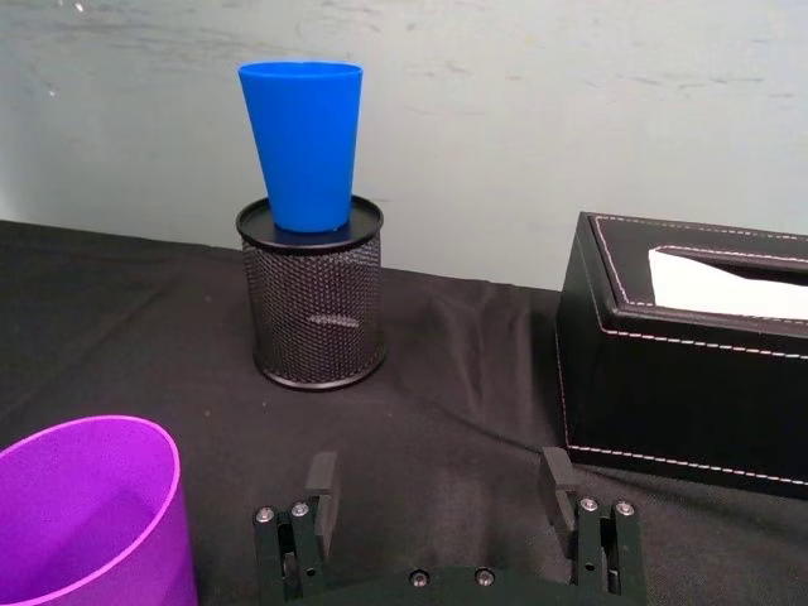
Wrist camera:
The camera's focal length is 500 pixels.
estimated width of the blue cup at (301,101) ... 5.0cm.
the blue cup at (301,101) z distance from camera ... 23.1cm.
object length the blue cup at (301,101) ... 9.5cm.
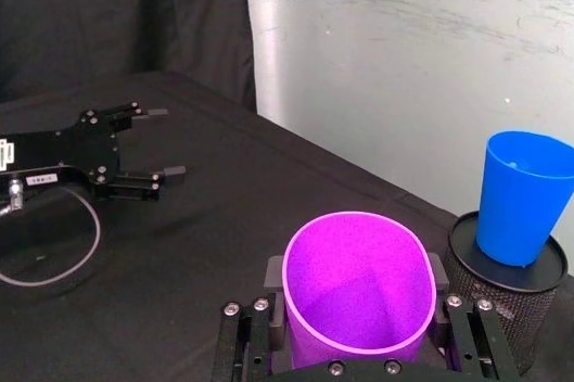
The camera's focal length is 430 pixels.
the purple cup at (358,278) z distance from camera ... 16.9cm.
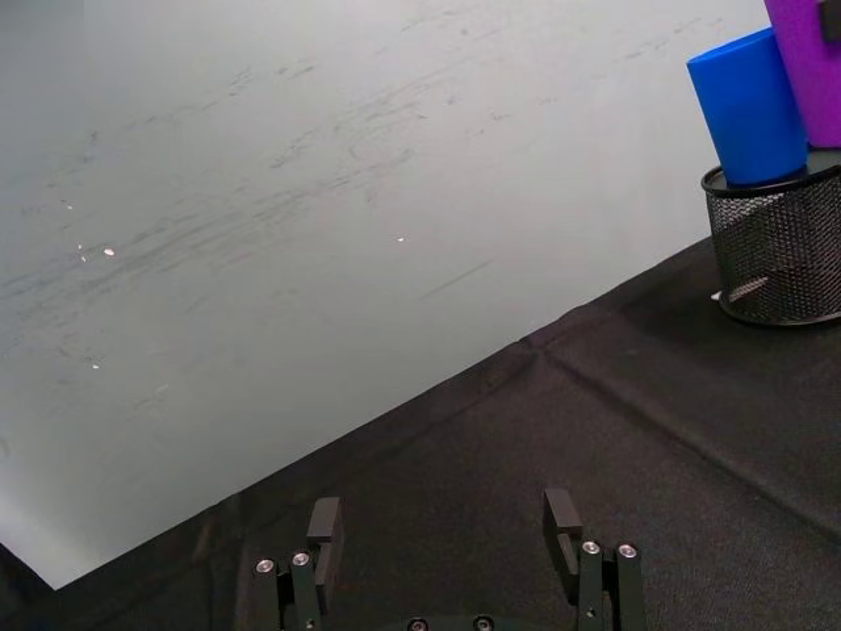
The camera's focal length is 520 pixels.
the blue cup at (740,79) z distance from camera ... 28.6cm.
